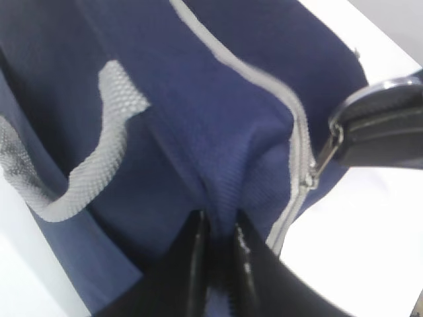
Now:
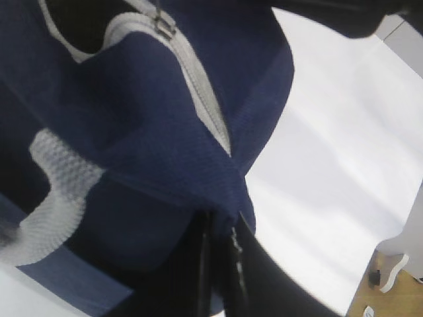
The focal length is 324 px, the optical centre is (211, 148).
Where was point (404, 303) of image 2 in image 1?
out of view
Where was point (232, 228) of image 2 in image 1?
on the gripper
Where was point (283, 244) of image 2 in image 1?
[326, 281]
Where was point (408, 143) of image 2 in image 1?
out of view
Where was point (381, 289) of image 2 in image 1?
out of view
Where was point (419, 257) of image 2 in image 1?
out of view
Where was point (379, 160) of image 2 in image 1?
out of view
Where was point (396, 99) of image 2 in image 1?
out of view
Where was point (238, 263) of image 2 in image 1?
on the gripper
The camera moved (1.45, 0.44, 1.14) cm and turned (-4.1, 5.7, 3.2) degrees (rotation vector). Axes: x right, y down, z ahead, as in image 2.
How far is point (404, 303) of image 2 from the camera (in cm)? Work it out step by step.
In image 1: out of view, so can't triangulate
Depth by eye ≈ 162.9 cm
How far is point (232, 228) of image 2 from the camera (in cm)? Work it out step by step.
In image 1: it moves with the camera, so can't triangulate
Depth by eye ≈ 9.9 cm
